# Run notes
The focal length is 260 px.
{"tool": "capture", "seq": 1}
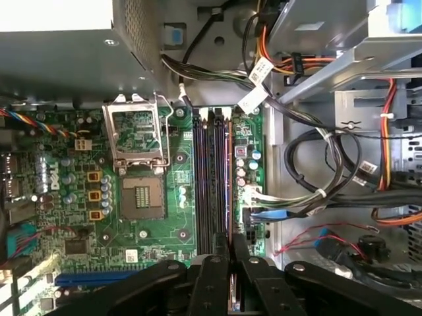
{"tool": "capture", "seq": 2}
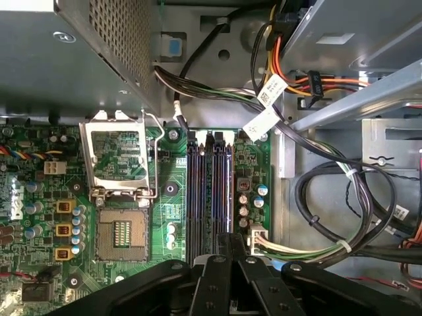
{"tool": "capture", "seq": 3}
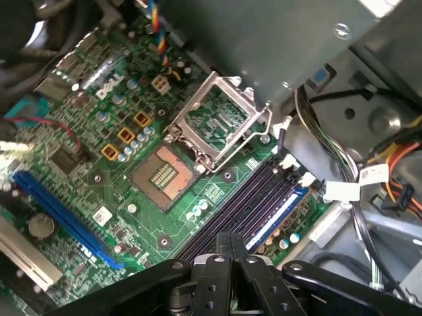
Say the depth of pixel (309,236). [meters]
approximately 0.224 m

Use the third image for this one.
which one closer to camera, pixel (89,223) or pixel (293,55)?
pixel (293,55)

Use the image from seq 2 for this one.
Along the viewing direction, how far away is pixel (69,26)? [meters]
approximately 0.076 m

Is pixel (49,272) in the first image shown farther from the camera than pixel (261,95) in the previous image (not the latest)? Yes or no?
yes

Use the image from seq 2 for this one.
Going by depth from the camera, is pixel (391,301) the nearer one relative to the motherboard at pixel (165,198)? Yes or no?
yes

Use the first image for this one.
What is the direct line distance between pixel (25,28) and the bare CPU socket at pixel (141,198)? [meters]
approximately 0.171 m

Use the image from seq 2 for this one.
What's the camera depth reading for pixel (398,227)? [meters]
approximately 0.185 m

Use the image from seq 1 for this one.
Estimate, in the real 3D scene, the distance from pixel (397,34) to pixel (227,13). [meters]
approximately 0.184 m

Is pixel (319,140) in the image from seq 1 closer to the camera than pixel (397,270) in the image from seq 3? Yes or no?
no

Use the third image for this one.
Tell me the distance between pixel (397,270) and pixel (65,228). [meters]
approximately 0.264 m

